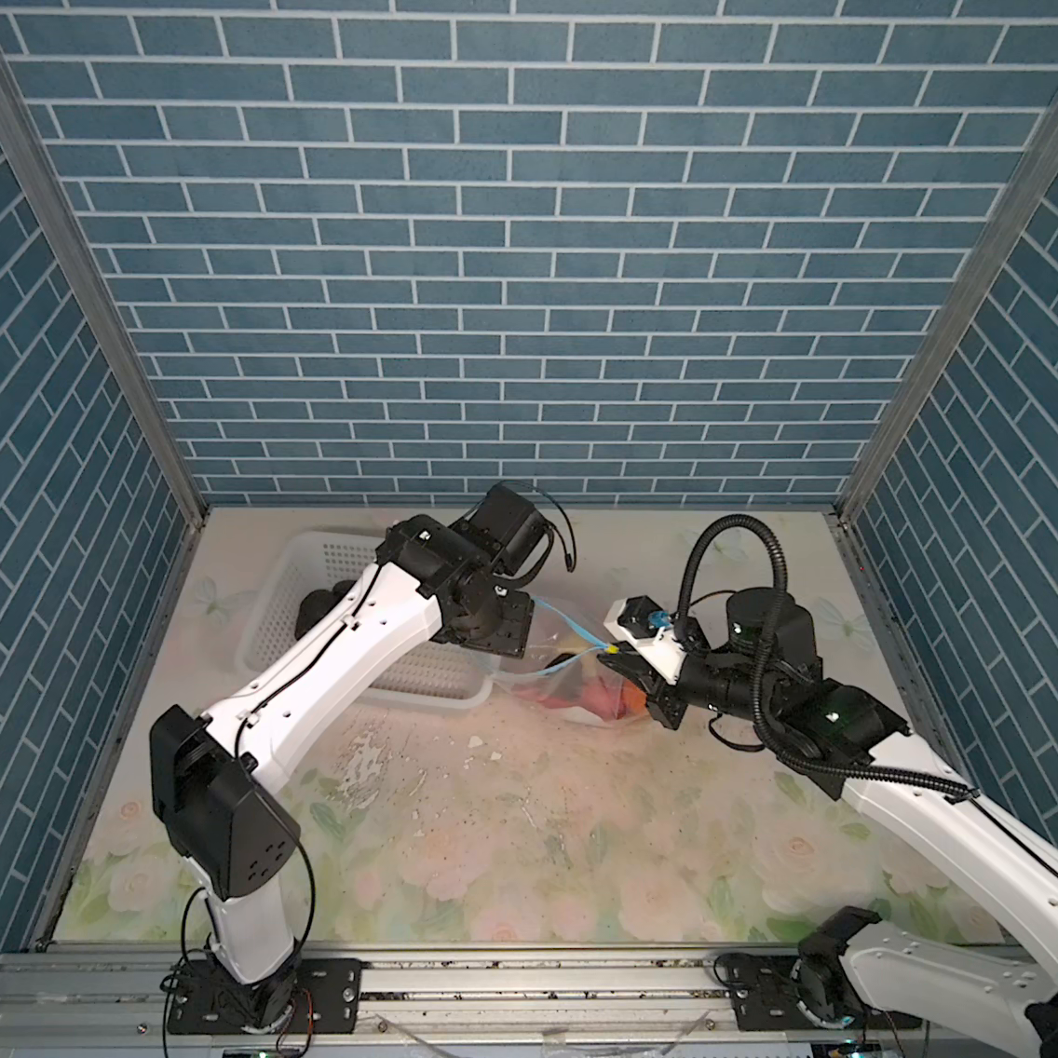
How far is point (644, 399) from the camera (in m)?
1.093
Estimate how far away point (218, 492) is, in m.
1.245
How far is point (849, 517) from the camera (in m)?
1.265
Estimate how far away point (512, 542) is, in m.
0.619
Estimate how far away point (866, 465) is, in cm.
118.0
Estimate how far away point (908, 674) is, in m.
1.070
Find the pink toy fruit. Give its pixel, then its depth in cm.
(606, 694), 79.1 cm
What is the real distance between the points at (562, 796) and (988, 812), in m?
0.508
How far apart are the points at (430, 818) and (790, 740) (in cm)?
49.1
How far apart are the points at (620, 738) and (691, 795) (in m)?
0.117
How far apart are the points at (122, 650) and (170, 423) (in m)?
0.374
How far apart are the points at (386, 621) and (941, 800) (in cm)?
42.1
